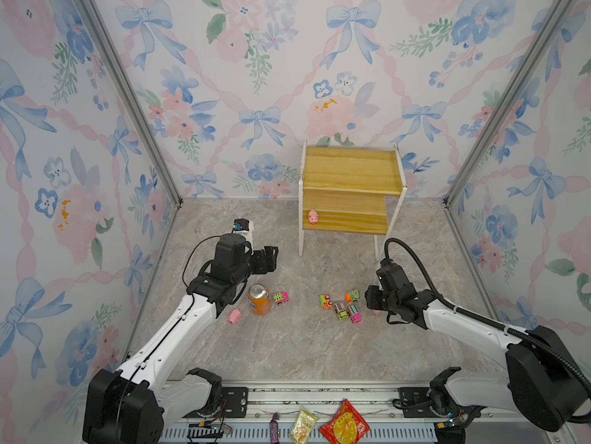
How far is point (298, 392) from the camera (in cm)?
78.7
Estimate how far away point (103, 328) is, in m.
0.80
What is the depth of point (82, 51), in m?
0.73
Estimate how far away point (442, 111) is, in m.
0.96
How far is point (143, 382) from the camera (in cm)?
41.2
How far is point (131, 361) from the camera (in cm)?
43.5
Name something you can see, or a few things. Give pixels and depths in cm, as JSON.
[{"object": "pink pig toy", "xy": [235, 314], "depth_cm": 89.1}, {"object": "wooden two-tier shelf", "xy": [360, 190], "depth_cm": 79.7}, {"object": "pink green toy truck", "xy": [280, 297], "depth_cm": 91.7}, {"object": "grey green toy truck", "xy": [342, 311], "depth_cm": 88.8}, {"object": "purple small bottle", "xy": [275, 415], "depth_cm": 73.5}, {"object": "orange soda can", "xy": [258, 298], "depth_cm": 83.5}]
